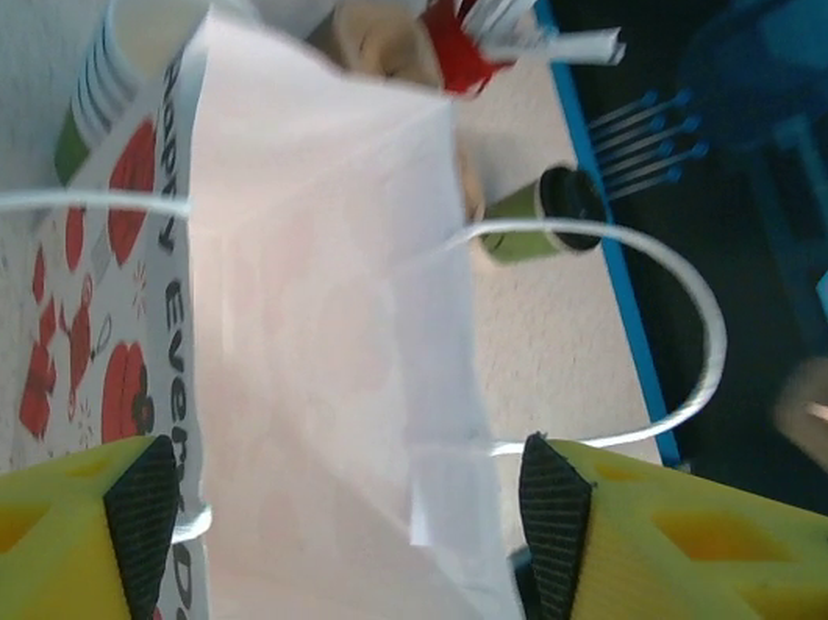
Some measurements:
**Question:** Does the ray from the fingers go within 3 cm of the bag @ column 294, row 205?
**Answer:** no

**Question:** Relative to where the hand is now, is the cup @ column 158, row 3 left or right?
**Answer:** left

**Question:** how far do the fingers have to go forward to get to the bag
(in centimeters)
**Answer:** 23.7 cm

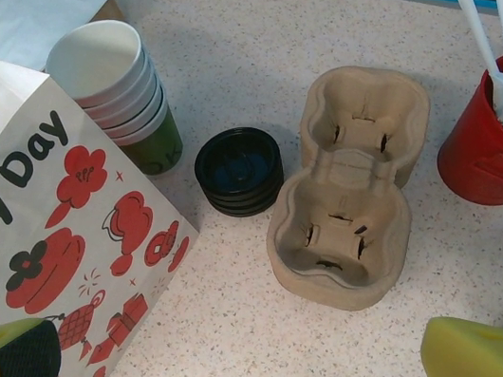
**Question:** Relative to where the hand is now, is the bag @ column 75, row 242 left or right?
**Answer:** left

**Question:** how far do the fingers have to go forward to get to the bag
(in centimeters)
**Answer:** 13.5 cm

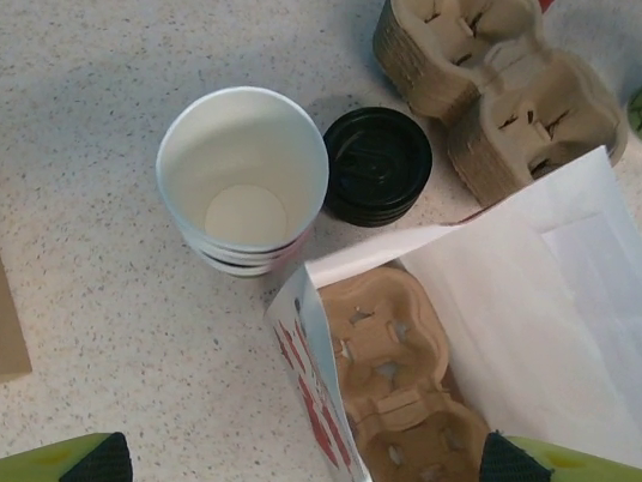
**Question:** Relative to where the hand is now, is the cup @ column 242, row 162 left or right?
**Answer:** left

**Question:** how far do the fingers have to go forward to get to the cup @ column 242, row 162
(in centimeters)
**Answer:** 23.2 cm

